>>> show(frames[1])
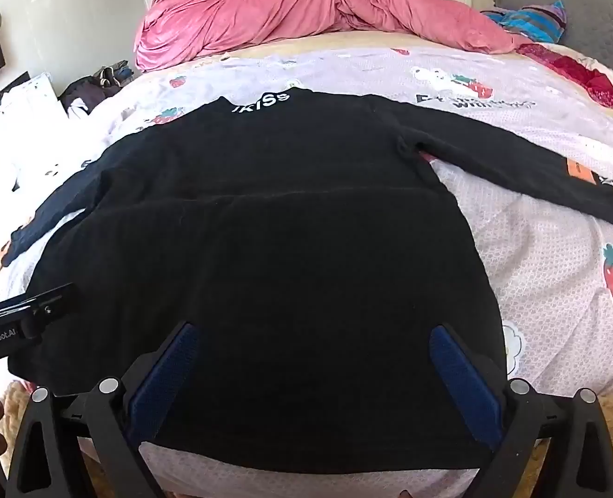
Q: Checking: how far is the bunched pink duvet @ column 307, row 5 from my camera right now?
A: The depth is 33.4 inches.
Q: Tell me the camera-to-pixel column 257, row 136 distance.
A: Around 12.7 inches.
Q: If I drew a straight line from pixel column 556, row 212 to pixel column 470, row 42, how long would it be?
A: I get 31.9 inches.
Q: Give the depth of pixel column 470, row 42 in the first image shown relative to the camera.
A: Its depth is about 24.3 inches.
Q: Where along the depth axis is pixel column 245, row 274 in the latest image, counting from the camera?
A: Depth: 7.3 inches.
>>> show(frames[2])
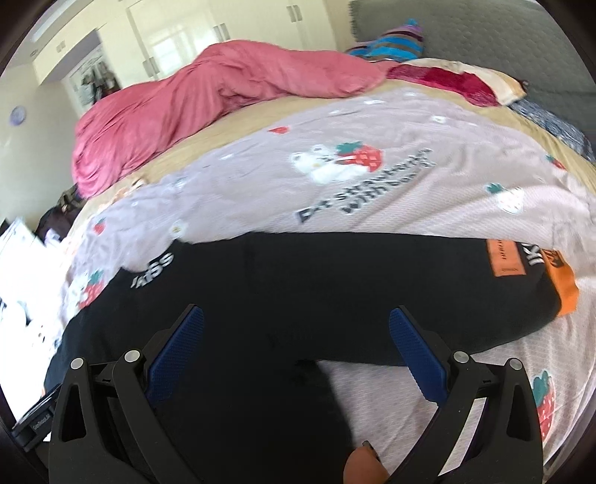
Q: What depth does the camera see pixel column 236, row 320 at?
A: It's roughly 8.2 inches from the lens.
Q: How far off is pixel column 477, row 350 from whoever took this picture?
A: It's roughly 5.1 inches from the lens.
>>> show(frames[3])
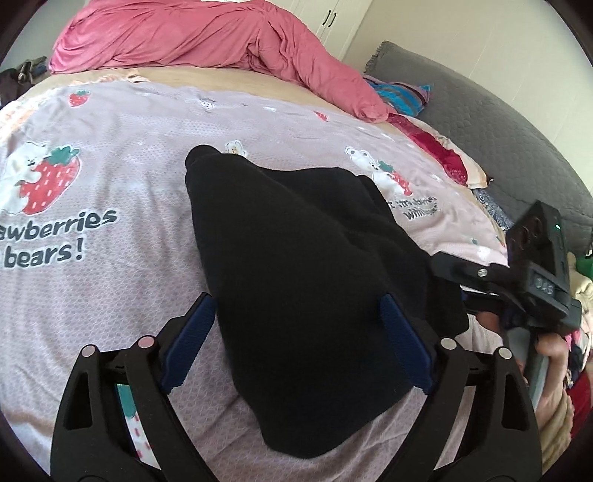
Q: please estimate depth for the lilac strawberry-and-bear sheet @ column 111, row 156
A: Estimated at 7.5 inches.
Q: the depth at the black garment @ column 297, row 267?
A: The black garment @ column 297, row 267 sits about 5.0 inches away.
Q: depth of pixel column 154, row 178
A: Its depth is about 7.8 inches.
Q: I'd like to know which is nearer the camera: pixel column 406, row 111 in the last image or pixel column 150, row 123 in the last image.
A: It's pixel column 150, row 123 in the last image.
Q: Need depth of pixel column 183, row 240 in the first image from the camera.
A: I'd say 8.3 inches.
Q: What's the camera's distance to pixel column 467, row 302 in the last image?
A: About 6.8 inches.
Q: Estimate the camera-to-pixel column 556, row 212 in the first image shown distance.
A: 7.4 inches, roughly.
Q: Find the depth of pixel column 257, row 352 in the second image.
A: I'd say 7.2 inches.
